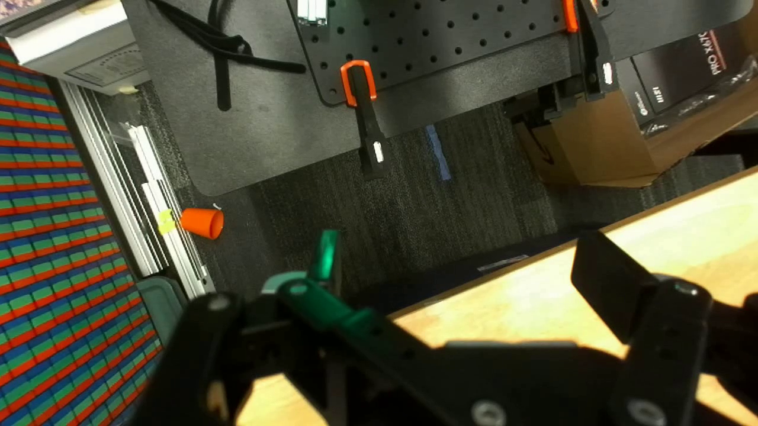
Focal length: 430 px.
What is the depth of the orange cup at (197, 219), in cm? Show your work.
Actual size ≈ 10.7 cm
Edges: (182, 214), (222, 227)
Apparent size = √((222 - 182)² + (227 - 214)²) = 42 px
Distance = focal length × actual size / apparent size = 430 × 10.7 / 42 = 109.5 cm
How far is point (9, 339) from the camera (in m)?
0.63
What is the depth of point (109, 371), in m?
0.78
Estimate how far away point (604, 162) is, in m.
0.97
